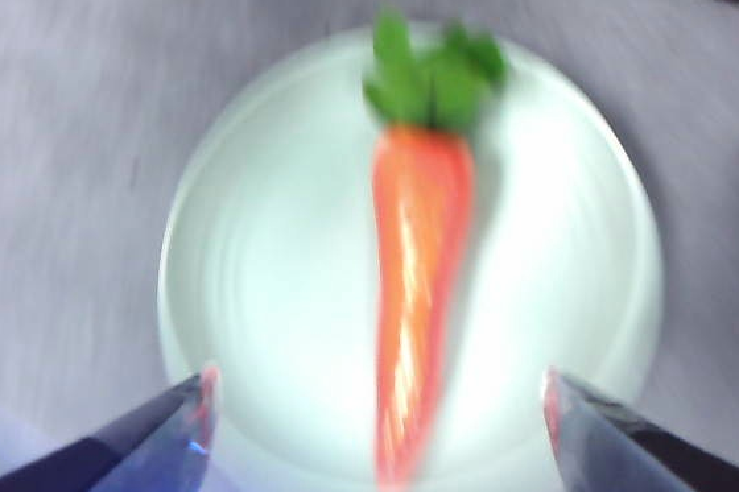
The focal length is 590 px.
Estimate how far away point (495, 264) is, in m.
0.25
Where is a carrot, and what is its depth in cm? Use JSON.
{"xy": [420, 246], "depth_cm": 22.5}
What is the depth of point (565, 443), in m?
0.11
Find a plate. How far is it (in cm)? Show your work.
Position in the image: (269, 271)
Edges: (160, 270), (661, 309)
Size in the image = √((661 - 160)² + (309 - 270)²) = 503 px
True size ≈ 22.1 cm
Distance from the camera = focal length × true size / size in the image = 590 × 22.1 / 503 = 25.9 cm
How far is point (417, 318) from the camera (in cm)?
22.8
